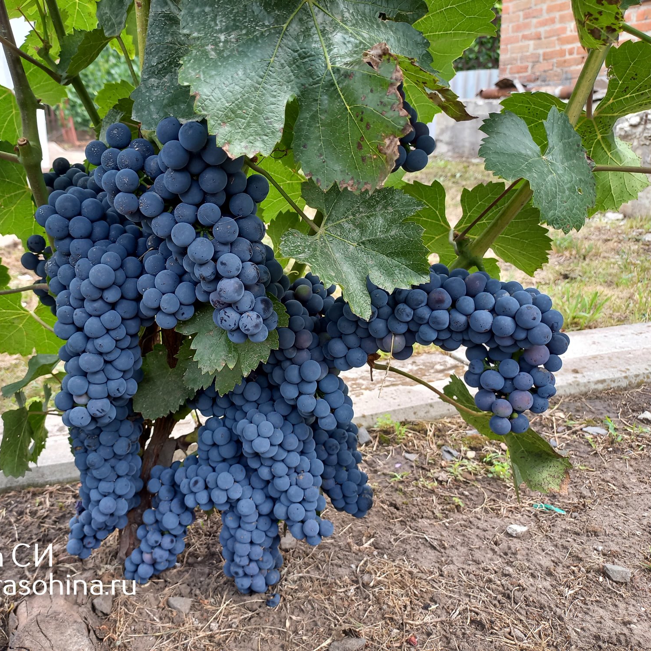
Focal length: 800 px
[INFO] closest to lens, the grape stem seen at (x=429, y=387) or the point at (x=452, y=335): the point at (x=452, y=335)
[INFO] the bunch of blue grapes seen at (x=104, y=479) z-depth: 591 millimetres
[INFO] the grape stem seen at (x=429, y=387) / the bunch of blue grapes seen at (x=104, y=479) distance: 252 millimetres
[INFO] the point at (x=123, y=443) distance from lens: 579 millimetres
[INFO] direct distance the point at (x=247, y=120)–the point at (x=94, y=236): 137 millimetres
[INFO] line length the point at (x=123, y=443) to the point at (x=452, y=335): 245 millimetres
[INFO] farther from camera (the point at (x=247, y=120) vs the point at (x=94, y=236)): the point at (x=94, y=236)
